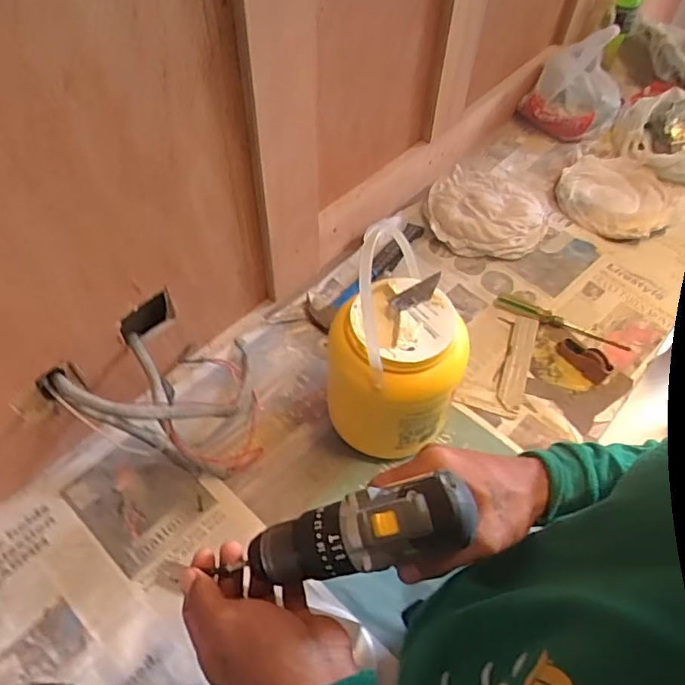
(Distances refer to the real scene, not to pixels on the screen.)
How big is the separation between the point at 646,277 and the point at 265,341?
0.588 meters

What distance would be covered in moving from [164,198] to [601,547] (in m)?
0.537

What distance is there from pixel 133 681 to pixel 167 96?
595mm

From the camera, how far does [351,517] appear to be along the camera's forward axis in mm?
361

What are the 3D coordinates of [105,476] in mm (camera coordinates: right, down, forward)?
(-303, 171, 704)

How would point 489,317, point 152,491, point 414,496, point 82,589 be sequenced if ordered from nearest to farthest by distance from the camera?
point 414,496 < point 82,589 < point 152,491 < point 489,317

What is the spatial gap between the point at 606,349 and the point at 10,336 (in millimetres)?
751

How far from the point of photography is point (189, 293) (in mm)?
740

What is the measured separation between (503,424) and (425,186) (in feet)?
1.546

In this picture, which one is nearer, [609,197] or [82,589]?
[82,589]

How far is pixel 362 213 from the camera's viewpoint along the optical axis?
2.945 ft

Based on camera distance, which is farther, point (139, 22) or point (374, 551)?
point (139, 22)

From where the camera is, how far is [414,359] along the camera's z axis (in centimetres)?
55.7

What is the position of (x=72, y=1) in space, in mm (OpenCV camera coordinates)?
(-216, -272, 440)

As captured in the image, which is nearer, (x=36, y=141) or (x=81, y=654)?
(x=36, y=141)

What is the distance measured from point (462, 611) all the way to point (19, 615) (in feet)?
1.685

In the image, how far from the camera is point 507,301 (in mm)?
830

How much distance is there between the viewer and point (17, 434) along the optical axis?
640 millimetres

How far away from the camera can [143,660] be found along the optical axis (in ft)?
1.913

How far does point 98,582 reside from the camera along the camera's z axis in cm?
63.0

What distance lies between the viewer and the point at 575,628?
239mm

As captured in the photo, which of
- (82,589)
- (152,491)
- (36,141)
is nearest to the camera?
(36,141)

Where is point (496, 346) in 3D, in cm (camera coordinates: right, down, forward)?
(22.5, 0.6, 80.2)
